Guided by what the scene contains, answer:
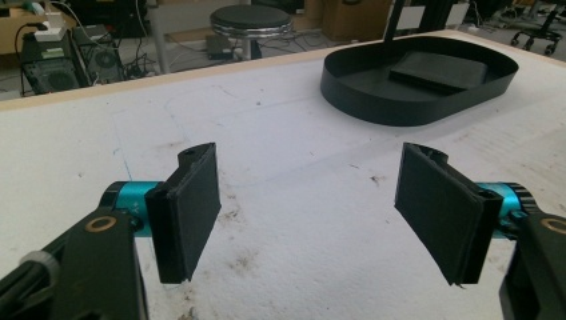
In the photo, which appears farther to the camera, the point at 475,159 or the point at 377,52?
the point at 377,52

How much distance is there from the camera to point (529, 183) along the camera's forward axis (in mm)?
243

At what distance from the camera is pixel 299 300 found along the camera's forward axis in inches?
5.93

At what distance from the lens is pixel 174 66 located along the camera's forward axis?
6.508ft

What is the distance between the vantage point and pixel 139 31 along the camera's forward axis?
203.7cm

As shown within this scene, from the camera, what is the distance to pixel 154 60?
76.15 inches

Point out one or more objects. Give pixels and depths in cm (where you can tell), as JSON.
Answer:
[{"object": "tray", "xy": [354, 90]}, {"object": "flat black block", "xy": [435, 70], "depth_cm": 41.8}]

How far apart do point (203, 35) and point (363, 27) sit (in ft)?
4.558

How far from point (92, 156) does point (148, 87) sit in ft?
0.462

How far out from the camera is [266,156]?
25.0cm

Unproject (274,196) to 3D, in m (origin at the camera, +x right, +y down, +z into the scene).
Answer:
(-0.005, 0.027, 0.212)

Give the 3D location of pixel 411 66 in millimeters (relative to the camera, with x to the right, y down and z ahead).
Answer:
(193, -139, 427)

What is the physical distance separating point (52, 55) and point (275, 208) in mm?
1322

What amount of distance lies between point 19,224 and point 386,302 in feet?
0.731

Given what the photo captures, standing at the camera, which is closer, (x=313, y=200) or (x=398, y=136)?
(x=313, y=200)

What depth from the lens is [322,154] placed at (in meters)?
0.258

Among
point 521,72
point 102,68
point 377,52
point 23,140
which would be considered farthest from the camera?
point 102,68

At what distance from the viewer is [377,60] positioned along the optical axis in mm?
434
